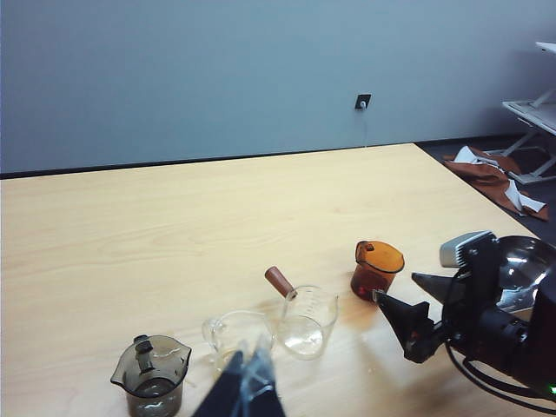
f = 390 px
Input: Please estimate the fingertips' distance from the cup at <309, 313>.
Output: 41.2 centimeters
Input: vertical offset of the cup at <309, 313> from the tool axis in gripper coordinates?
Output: down: 27.4 centimeters
